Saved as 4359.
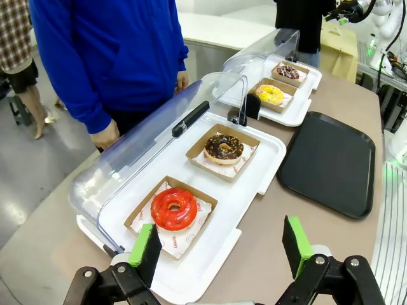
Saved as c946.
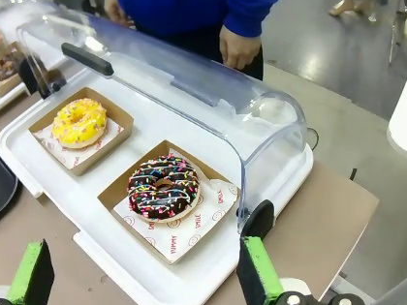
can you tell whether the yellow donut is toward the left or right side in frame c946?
left

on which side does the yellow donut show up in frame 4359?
right

